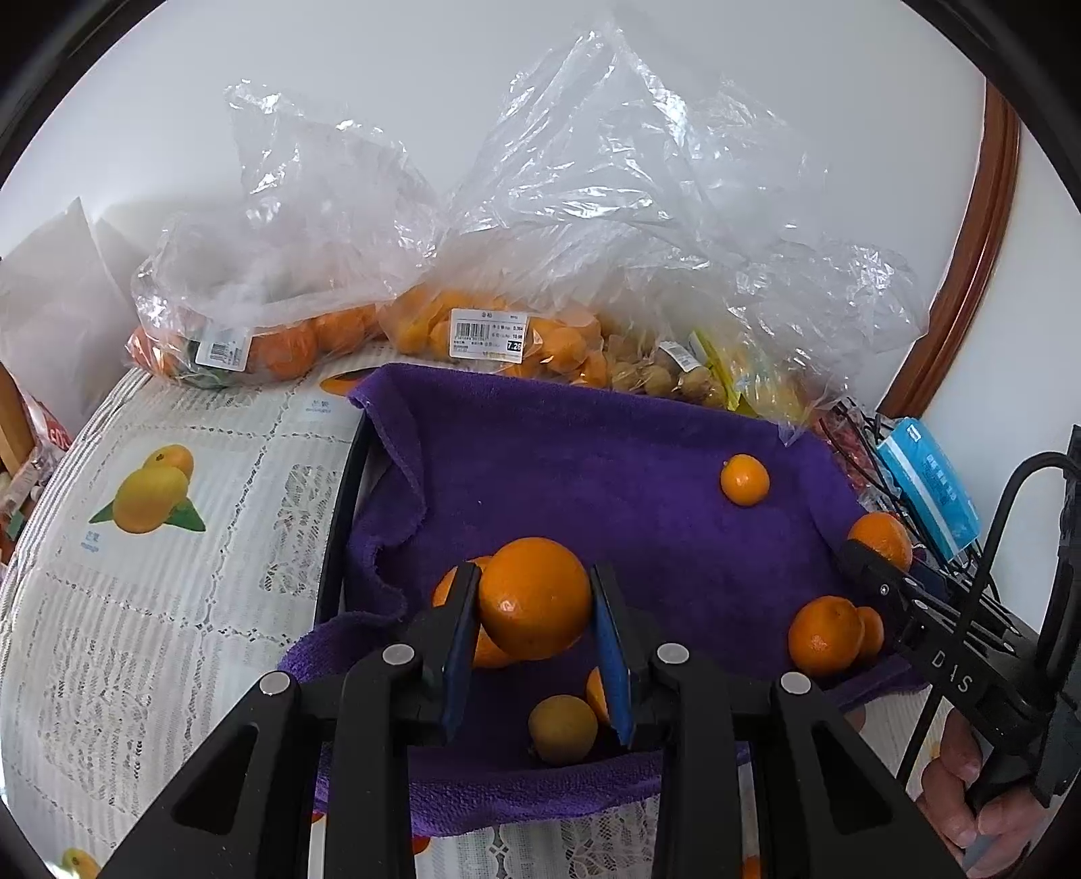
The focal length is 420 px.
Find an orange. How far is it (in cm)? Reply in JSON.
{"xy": [532, 594], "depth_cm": 9.8}
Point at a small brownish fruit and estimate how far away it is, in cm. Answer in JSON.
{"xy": [561, 729], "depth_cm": 11.9}
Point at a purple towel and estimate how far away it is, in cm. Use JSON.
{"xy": [582, 474], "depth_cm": 24.0}
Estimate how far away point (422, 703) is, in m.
0.067
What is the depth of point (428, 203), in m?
0.159
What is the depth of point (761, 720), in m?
0.061
